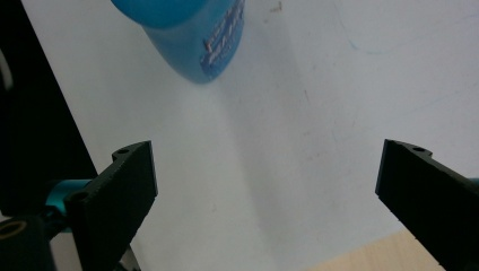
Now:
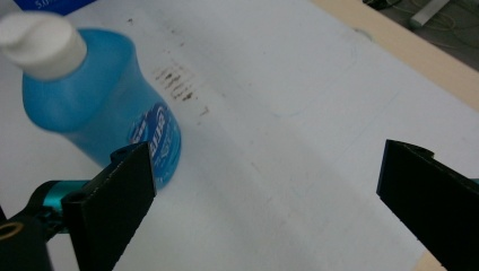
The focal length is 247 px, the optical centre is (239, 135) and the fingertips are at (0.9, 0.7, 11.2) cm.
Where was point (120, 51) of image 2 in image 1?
out of view
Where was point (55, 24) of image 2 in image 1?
out of view
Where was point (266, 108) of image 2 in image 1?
[345, 33]
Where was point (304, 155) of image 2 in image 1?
[361, 102]
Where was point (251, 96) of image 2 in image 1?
[336, 9]
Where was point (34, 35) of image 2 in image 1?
out of view
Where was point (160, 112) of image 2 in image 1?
[240, 5]
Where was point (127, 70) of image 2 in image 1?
out of view
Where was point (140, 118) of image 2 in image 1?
[223, 16]
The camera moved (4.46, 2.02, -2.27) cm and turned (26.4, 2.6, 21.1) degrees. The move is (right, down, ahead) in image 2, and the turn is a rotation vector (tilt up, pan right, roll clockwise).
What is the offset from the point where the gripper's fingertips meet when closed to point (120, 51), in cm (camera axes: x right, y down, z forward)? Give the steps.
In image 1: out of view, so can't triangulate
Depth by eye: about 16.9 cm
Right of the camera = (x - centre x) * depth / focal length = (120 - 239) * 16.9 / 247 = -8.1 cm
Down from the camera = (y - centre y) * depth / focal length = (51 - 135) * 16.9 / 247 = -5.7 cm
From the fingertips = (right, down, depth) - fingertips = (-8.1, -5.7, 16.9) - (0.9, 0.7, 11.2) = (-9.0, -6.4, 5.7) cm
Between the fingers? no
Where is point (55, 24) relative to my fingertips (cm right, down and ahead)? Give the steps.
In image 1: out of view, so can't triangulate
Depth by eye: about 14.2 cm
Right of the camera: about -10.7 cm
Down from the camera: about -6.5 cm
From the fingertips = (right, down, depth) - fingertips = (-10.7, -6.5, 14.2) - (0.9, 0.7, 11.2) = (-11.6, -7.2, 3.0) cm
Between the fingers? no
